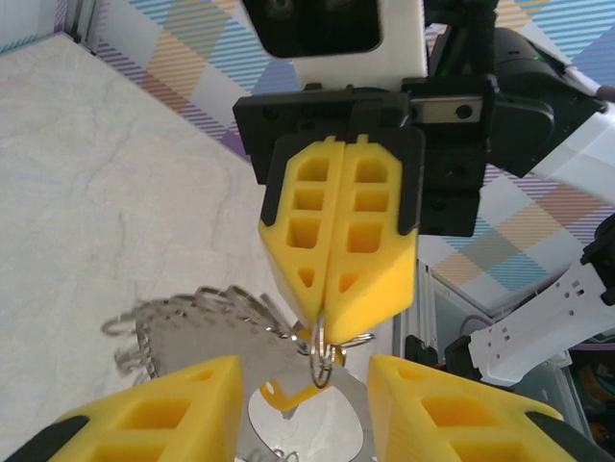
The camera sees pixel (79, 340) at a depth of 370 millimetres.
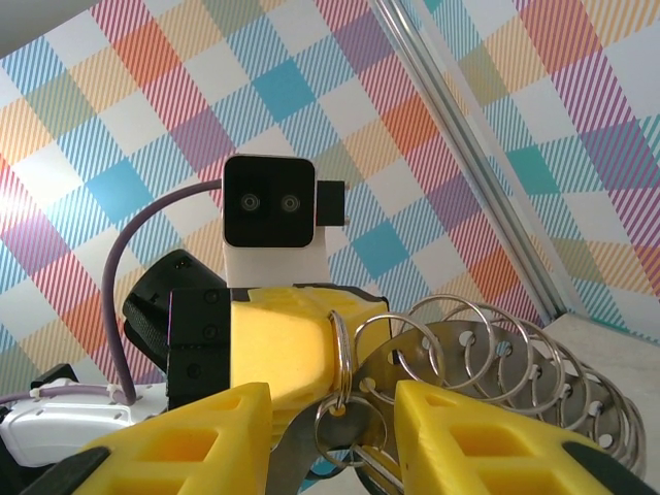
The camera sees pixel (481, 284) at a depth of 827 millimetres.
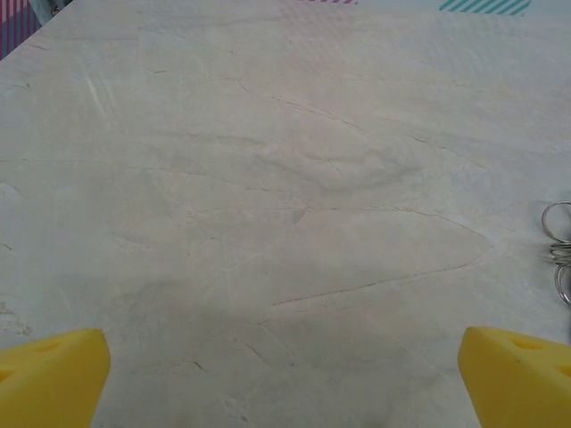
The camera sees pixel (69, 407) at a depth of 79 millimetres.
